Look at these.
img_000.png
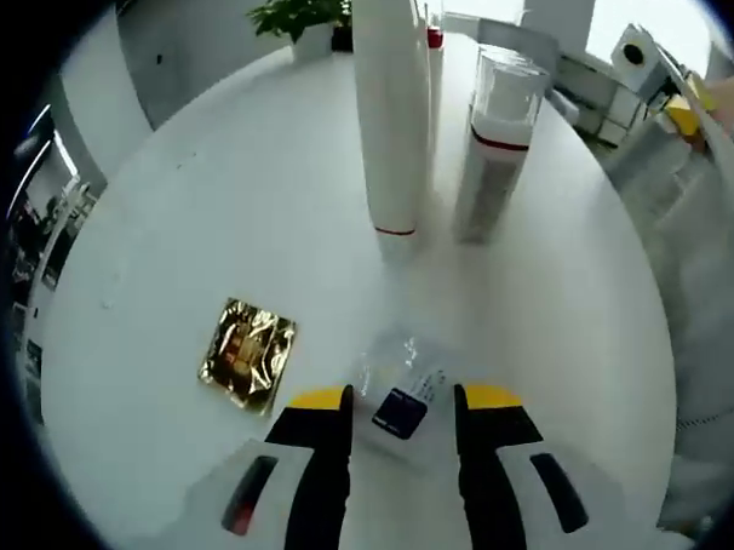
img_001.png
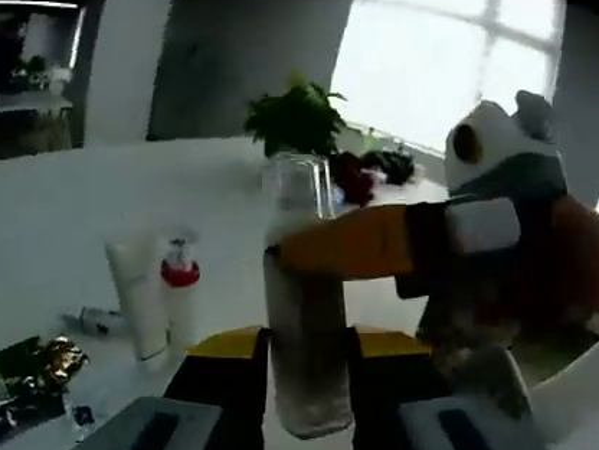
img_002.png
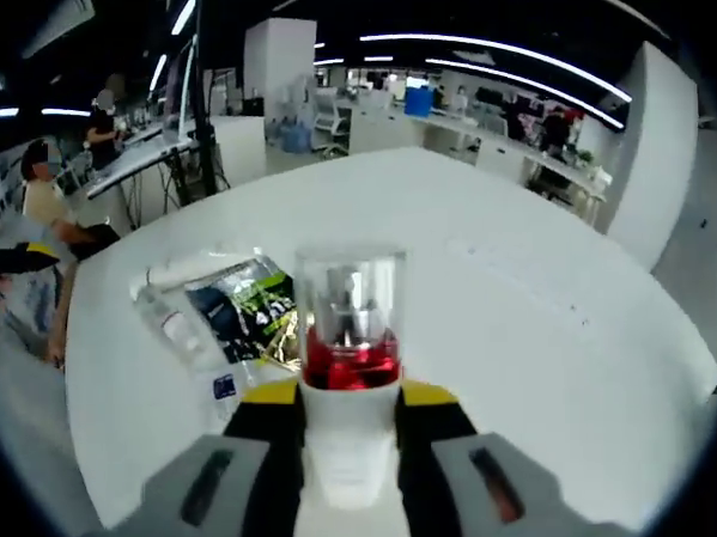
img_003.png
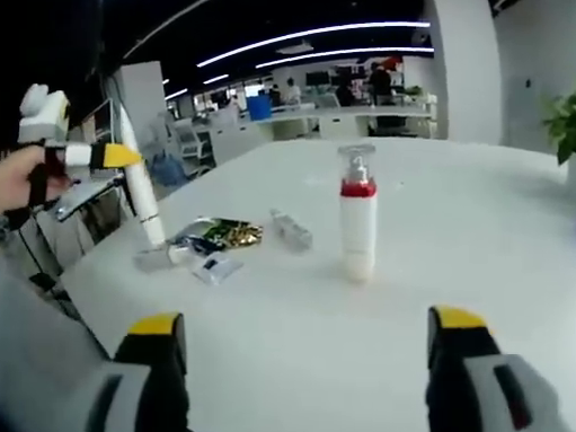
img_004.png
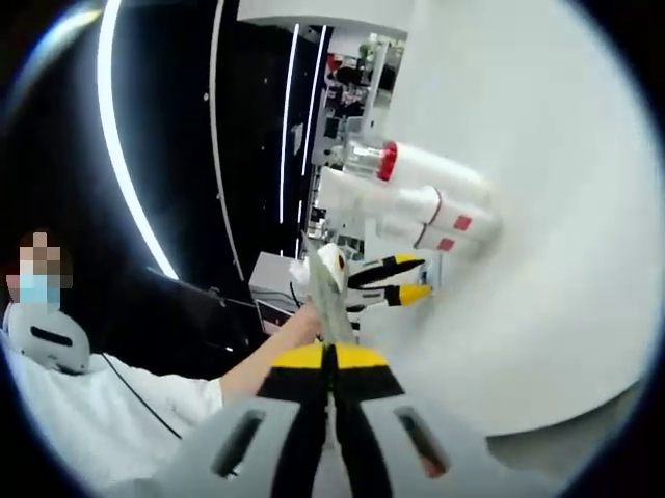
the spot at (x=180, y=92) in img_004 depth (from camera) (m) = 1.438
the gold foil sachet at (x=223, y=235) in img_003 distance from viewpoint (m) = 0.437
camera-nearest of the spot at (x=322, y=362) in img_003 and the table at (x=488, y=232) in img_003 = spot at (x=322, y=362) in img_003
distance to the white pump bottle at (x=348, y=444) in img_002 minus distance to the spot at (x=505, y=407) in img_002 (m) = -0.098
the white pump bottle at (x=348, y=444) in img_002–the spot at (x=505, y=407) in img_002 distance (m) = 0.183
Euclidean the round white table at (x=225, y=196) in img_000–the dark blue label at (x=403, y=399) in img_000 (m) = 0.249
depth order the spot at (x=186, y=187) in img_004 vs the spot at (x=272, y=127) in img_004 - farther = spot at (x=272, y=127) in img_004
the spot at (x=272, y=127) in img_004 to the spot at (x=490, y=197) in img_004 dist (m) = 4.579
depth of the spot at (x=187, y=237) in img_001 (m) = 0.297
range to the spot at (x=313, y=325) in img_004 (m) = 0.330
